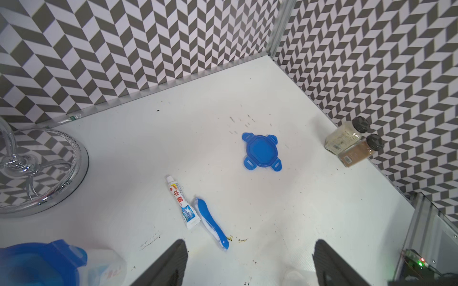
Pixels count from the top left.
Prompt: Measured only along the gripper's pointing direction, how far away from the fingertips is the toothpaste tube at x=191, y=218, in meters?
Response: 0.158 meters

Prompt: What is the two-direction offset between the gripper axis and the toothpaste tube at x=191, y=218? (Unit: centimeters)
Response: Left by 9.9 centimeters / down by 15.6 centimeters

